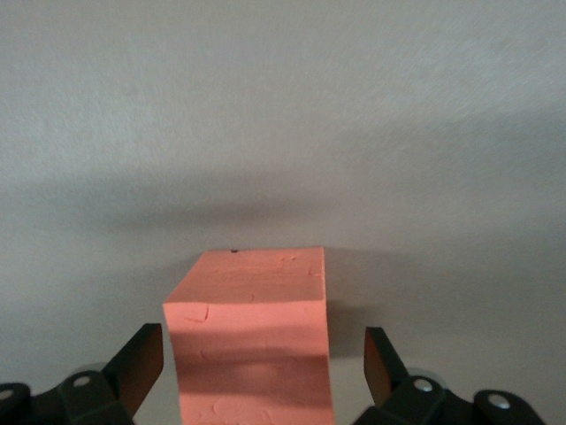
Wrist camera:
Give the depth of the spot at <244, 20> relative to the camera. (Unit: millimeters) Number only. 151
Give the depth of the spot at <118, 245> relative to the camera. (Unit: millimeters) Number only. 181
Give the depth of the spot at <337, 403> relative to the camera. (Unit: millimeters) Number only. 191
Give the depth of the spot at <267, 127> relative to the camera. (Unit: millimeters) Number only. 161
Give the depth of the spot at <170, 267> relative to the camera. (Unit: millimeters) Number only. 182
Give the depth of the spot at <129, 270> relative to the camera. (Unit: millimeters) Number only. 184
